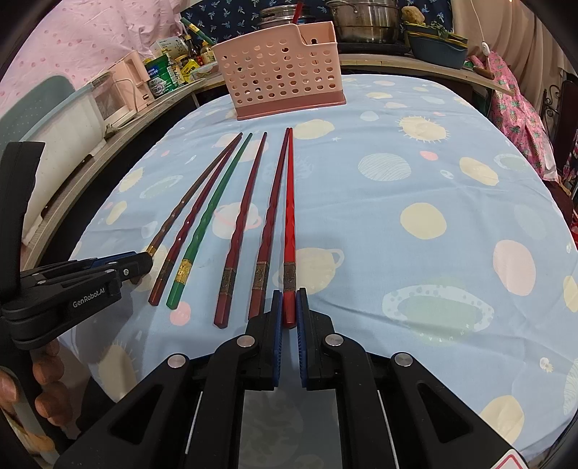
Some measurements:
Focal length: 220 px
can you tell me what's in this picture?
a black gripper reaches over a table with a pale blue spotted cloth, where several thin coloured sticks lie in front of a pinkish box, with pots behind.

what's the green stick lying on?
the spotted tablecloth

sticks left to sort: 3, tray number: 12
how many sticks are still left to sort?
3 sticks

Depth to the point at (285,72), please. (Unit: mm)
Roughly 261mm.

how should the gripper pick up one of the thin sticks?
gently pinch it near the middle

